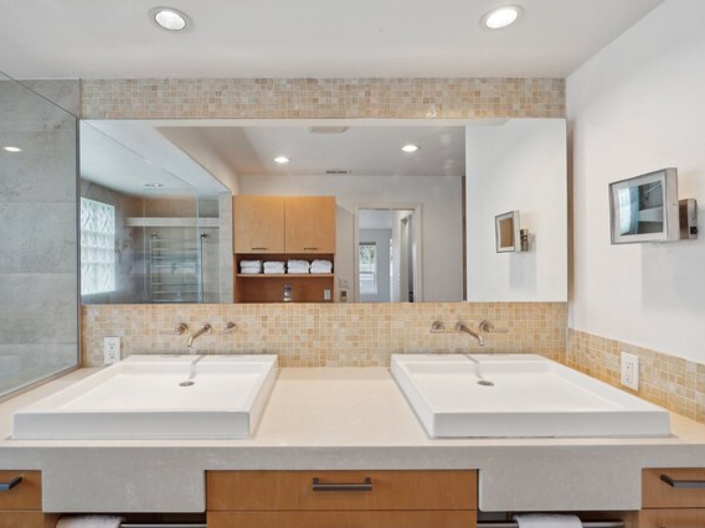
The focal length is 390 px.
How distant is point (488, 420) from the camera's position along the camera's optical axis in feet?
3.64

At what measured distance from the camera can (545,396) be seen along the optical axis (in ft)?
4.80

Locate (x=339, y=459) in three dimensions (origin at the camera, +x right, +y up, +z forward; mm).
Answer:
(-37, -539, 1064)

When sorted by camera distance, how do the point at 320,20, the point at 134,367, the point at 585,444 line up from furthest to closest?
the point at 134,367 → the point at 320,20 → the point at 585,444

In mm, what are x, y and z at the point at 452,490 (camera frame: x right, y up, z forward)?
(277, -631, 1086)

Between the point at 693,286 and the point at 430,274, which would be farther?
the point at 430,274

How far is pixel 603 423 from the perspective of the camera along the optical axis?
112cm

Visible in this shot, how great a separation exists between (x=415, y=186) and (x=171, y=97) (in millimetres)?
1149

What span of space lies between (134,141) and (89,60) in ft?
1.13

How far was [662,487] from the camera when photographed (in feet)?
3.59

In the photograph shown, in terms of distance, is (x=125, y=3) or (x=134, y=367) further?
(x=134, y=367)

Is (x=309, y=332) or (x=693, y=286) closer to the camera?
(x=693, y=286)

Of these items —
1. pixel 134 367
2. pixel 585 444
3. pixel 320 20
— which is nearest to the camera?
pixel 585 444

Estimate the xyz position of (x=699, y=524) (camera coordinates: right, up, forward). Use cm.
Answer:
(96, -72, 110)

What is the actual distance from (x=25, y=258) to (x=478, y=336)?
1921 mm

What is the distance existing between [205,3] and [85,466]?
143 cm

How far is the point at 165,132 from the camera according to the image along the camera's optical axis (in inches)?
67.1

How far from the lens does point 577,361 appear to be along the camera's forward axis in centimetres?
172

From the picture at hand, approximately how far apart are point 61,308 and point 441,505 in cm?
171

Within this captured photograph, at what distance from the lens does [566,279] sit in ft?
5.62

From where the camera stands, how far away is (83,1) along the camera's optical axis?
3.94ft

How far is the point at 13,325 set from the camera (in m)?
1.52

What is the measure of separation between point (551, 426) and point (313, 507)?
2.33 ft
